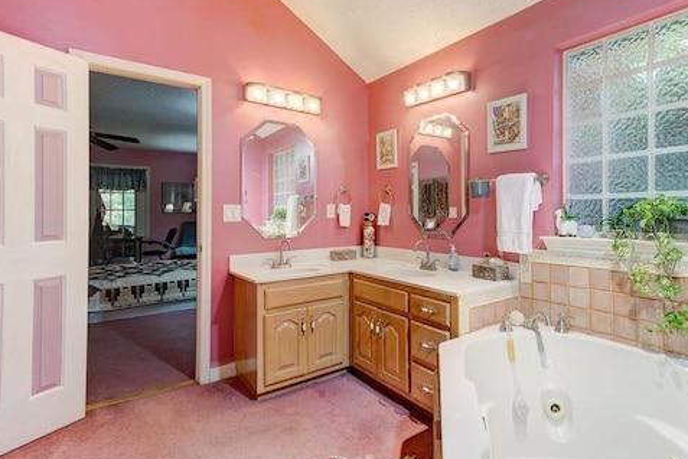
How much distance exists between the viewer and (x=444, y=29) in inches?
100

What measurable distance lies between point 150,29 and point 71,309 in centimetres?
177

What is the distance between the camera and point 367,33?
2928mm

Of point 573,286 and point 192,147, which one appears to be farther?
point 192,147

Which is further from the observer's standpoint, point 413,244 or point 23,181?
point 413,244

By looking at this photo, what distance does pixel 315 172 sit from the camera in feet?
10.6

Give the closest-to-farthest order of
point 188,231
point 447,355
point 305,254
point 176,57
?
1. point 447,355
2. point 176,57
3. point 305,254
4. point 188,231

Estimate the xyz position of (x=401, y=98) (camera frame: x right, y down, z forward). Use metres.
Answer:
(0.50, -1.10, 3.11)

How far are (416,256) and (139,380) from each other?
2183 millimetres

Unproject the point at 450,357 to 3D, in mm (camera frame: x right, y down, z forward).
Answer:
(494, 578, 1681)

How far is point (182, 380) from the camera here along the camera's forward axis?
286 centimetres

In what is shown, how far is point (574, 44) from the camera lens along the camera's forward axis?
6.52ft

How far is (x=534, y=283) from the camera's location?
2.11m

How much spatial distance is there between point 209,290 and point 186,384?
0.66 m

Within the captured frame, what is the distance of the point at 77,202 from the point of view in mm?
2320

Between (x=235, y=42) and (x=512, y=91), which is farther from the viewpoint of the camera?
(x=235, y=42)

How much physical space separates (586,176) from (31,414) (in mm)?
3261

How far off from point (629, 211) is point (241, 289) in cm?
239

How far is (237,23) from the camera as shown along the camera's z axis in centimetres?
285

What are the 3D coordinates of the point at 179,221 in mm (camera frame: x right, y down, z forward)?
(-3315, -179, 8235)

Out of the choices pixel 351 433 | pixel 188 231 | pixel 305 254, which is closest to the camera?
pixel 351 433

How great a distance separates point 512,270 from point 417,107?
1492 mm

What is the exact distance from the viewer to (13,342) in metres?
2.11
